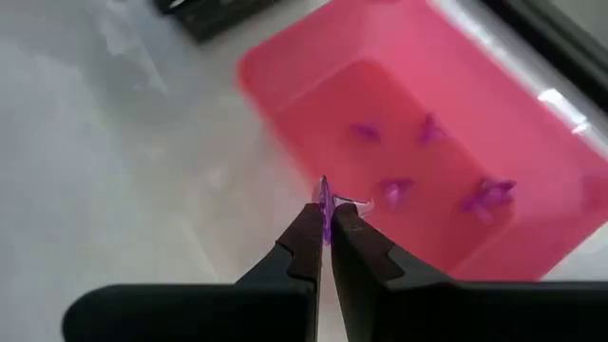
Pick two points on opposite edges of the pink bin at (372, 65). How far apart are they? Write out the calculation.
Physical span ~ 18.3 cm
Edges: (291, 26), (559, 259)
Span in pixels = sqrt((559 - 291)**2 + (259 - 26)**2) = 355 px
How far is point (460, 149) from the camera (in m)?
0.221
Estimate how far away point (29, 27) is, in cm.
28.0
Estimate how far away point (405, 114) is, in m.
0.231
